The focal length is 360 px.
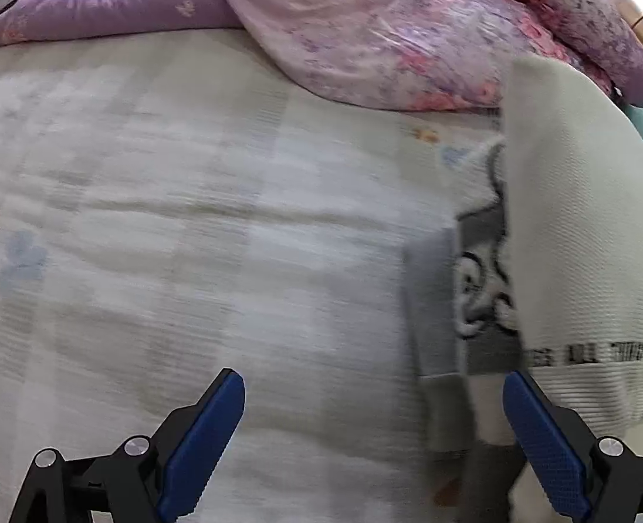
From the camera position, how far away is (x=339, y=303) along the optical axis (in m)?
0.34

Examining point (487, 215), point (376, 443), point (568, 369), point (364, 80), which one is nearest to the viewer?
point (568, 369)

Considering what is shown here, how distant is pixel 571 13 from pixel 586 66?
0.375ft

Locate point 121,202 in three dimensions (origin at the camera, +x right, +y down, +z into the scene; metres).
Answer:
(-0.231, -0.068, 0.360)

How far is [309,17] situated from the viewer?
49.3 centimetres

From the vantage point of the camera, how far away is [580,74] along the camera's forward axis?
0.586ft

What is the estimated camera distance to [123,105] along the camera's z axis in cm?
43.0

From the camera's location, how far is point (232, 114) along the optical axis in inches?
17.60

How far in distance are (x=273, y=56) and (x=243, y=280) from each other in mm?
377

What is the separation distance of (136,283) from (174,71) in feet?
1.18

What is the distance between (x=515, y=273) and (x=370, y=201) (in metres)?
0.24

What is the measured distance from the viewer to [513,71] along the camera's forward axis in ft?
0.67

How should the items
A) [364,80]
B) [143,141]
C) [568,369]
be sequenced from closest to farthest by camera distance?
[568,369] < [143,141] < [364,80]

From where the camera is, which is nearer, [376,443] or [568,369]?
[568,369]

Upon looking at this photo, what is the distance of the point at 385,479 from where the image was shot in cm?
26.8

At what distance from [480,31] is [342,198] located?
376 mm

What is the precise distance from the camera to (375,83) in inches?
18.39

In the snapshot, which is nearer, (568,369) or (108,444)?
(568,369)

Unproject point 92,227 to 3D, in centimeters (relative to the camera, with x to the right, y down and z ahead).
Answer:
(-25.8, -3.9, 34.0)

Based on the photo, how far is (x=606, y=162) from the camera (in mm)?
159

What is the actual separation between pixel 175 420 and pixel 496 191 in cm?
24.8

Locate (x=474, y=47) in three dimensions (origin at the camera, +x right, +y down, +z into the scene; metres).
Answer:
(0.223, -0.336, 0.447)
